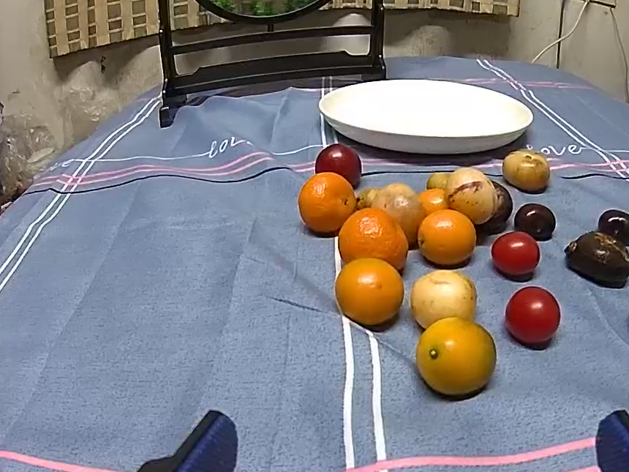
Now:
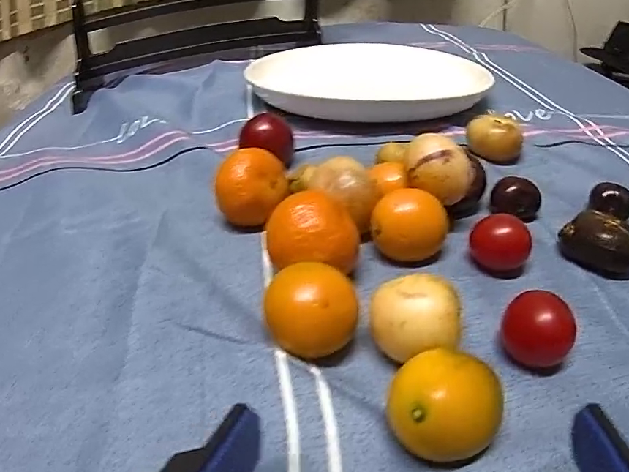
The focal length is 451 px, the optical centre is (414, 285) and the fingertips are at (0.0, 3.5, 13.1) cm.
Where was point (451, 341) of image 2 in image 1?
[465, 316]
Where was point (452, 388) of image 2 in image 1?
[458, 340]
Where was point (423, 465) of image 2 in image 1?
[436, 396]
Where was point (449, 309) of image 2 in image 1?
[466, 294]
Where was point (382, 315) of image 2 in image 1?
[418, 296]
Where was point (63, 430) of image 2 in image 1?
[175, 365]
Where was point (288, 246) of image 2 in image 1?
[354, 247]
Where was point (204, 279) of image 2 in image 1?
[289, 268]
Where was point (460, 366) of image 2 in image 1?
[465, 327]
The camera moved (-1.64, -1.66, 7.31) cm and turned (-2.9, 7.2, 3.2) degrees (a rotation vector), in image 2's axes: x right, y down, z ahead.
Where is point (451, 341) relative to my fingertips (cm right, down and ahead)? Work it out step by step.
Match in image 1: (465, 316)
Lens distortion: small
Without the rotation = (465, 316) rotated by (2.9, -7.2, -3.2) degrees = (409, 292)
Parallax in y = 292 - 341 = -49 px
Pixels from centre = 292 - 285 = 7 px
Depth = (focal length × move down - pixels from centre × move ahead) / parallax = (451 × (-1.66) - 7 × 7.31) / (-49) = (-748.66 - 51.17) / (-49) = -799.83 / (-49) = 16.3 cm
Right of the camera = (x - centre x) × depth / focal length = (451 - 414) × 16.3 / 451 = 1.3 cm
Down from the camera = (y - centre y) × depth / focal length = (341 - 285) × 16.3 / 451 = 2.0 cm
From the fingertips = (right, down, depth) - fingertips = (1.3, 2.0, 16.3) - (0.0, 3.5, 13.1) = (1.3, -1.5, 3.2) cm
Between the fingers? no
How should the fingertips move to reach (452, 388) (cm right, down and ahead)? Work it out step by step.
Match in image 1: (458, 340)
Lens distortion: small
Without the rotation = (458, 340) rotated by (2.9, -7.2, -3.2) degrees = (403, 316)
Parallax in y = 316 - 388 = -72 px
Pixels from centre = 316 - 285 = 31 px
Depth = (focal length × move down - pixels from centre × move ahead) / parallax = (451 × (-1.66) - 31 × 7.31) / (-72) = (-748.66 - 226.61) / (-72) = -975.27 / (-72) = 13.5 cm
Right of the camera = (x - centre x) × depth / focal length = (452 - 414) × 13.5 / 451 = 1.1 cm
Down from the camera = (y - centre y) × depth / focal length = (388 - 285) × 13.5 / 451 = 3.1 cm
From the fingertips = (right, down, depth) - fingertips = (1.1, 3.1, 13.5) - (0.0, 3.5, 13.1) = (1.1, -0.4, 0.4) cm
Between the fingers? maybe
